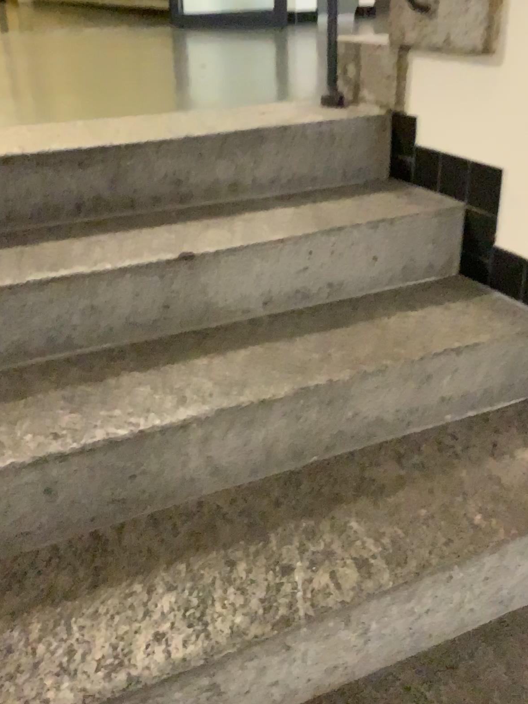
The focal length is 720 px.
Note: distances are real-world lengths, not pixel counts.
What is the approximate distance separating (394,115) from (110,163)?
2.30 ft

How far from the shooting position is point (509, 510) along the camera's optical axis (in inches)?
45.4

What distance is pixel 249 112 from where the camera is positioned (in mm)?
1772

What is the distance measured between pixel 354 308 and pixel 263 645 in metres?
0.73

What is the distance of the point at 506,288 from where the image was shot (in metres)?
1.51

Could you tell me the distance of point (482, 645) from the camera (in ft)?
3.68

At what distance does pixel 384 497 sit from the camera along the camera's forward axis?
1197 millimetres

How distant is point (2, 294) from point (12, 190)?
311 millimetres

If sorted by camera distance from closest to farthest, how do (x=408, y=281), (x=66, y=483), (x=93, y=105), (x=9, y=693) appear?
(x=9, y=693) → (x=66, y=483) → (x=408, y=281) → (x=93, y=105)

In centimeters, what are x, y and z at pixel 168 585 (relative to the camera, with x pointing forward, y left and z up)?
(104, 14, -33)

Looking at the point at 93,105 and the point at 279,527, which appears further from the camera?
the point at 93,105

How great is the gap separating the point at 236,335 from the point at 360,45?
828mm

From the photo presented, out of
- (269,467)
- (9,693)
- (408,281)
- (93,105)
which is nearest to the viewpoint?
(9,693)

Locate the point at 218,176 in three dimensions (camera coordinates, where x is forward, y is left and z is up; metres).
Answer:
(1.63, 0.10, 0.40)

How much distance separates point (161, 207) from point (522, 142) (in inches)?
29.7

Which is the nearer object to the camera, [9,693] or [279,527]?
[9,693]

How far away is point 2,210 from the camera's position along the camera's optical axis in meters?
1.45

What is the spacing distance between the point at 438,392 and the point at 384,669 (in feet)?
1.62

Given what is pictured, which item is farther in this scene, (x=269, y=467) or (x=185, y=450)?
(x=269, y=467)

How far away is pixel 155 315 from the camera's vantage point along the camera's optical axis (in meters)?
1.36

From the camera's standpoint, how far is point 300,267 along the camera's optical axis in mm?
1465

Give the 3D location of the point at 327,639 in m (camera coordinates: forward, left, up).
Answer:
(1.03, -0.09, -0.40)

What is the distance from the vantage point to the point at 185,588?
3.39 ft
